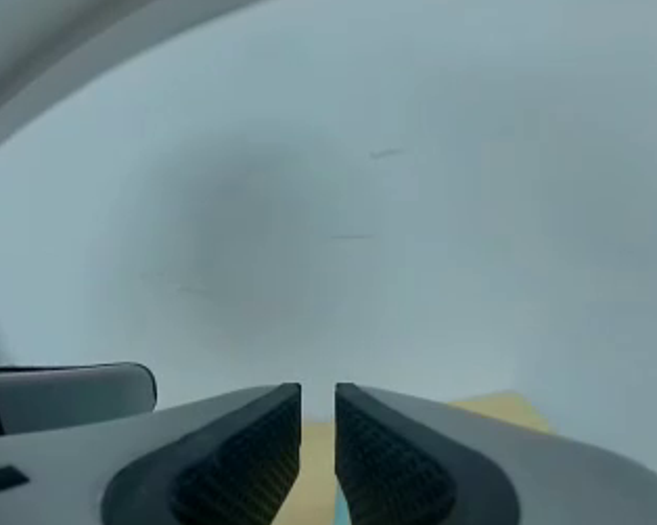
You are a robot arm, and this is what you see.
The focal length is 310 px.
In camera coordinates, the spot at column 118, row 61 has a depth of 0.414 m.
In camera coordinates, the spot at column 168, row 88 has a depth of 0.407 m.
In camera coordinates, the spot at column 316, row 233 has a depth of 0.400 m.
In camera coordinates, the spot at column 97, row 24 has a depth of 0.411 m.
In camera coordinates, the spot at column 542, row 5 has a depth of 0.315 m.
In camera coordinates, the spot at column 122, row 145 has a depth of 0.429 m.
